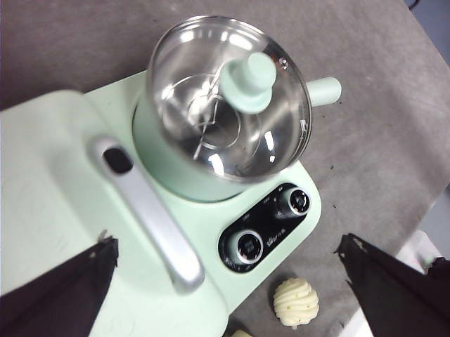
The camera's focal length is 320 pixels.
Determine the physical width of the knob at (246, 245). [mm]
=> About 35 mm
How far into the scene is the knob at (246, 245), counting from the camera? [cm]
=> About 31.9 cm
